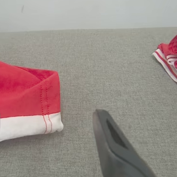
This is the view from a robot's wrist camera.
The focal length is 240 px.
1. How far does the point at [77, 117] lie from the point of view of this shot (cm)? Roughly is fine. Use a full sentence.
Relative to the camera, the point at [77, 117] sits at a depth of 24 cm.
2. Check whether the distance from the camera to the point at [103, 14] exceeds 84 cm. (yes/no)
no
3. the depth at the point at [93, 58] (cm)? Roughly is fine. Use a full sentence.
The scene depth at the point at [93, 58] is 34 cm.
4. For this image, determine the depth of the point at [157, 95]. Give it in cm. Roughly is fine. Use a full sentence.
The scene depth at the point at [157, 95] is 28 cm.
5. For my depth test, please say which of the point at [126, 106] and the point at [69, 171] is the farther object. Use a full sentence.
Of the point at [126, 106] and the point at [69, 171], the one farther from the camera is the point at [126, 106].
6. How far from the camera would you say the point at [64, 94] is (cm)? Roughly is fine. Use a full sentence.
The point at [64, 94] has a depth from the camera of 27 cm.
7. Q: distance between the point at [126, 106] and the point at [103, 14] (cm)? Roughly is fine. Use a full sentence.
The 3D distance between the point at [126, 106] and the point at [103, 14] comes to 40 cm.
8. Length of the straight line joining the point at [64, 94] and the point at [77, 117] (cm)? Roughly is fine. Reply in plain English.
Straight-line distance, the point at [64, 94] to the point at [77, 117]: 4 cm.
